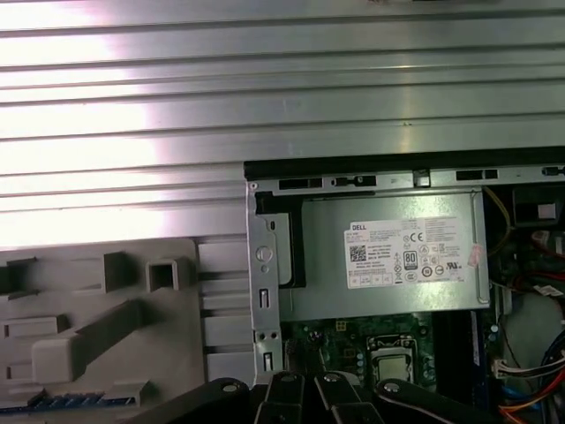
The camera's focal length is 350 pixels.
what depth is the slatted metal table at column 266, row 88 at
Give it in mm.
387 mm
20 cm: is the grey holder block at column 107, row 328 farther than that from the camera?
Yes
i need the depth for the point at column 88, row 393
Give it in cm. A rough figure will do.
36 cm
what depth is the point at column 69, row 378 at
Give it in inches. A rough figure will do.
9 in
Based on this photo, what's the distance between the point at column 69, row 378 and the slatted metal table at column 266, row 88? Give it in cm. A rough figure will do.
32 cm
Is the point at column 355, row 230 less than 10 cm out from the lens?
No
